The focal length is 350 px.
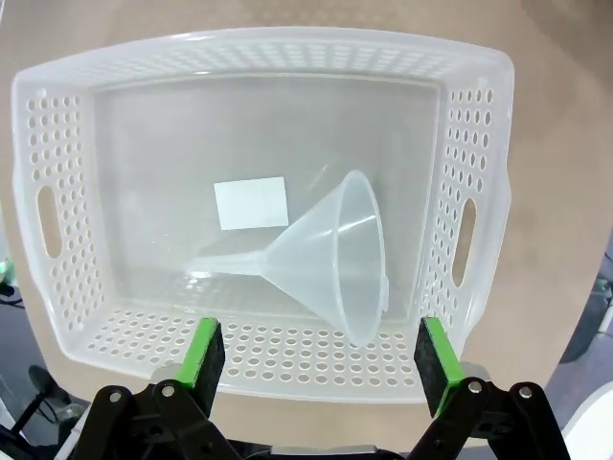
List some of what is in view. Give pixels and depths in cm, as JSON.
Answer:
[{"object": "white label", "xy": [252, 203], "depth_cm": 24.6}]

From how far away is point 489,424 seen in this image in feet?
0.281

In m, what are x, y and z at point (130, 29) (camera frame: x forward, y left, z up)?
(0.204, 0.133, 0.154)

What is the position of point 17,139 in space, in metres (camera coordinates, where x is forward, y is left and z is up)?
(0.156, 0.182, 0.060)

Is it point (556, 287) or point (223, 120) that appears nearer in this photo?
point (223, 120)

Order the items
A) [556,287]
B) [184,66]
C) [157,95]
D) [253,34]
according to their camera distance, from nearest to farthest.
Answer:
[253,34] < [184,66] < [157,95] < [556,287]

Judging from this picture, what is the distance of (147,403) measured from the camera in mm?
90

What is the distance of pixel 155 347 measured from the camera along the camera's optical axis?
0.774 feet

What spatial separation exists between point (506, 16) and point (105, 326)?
15.56 inches

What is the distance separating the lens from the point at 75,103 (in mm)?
202

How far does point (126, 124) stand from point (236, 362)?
7.69 inches

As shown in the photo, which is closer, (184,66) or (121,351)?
(184,66)

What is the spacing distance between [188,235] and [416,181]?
175mm

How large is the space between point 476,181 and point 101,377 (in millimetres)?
412

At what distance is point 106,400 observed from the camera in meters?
0.082

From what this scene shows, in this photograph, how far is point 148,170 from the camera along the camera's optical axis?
241 mm

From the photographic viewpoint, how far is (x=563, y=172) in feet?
0.730

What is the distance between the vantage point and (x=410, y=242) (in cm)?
25.0
